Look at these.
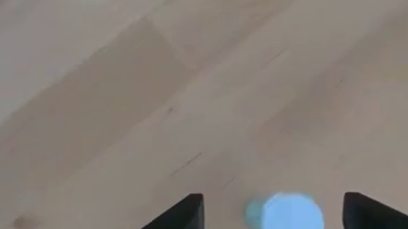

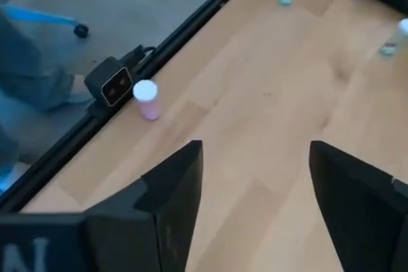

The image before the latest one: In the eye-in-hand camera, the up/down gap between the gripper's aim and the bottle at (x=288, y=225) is 2.6 cm down.
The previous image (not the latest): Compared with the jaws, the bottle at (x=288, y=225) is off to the right.
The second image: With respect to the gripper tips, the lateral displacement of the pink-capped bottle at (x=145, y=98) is 10.4 cm left.
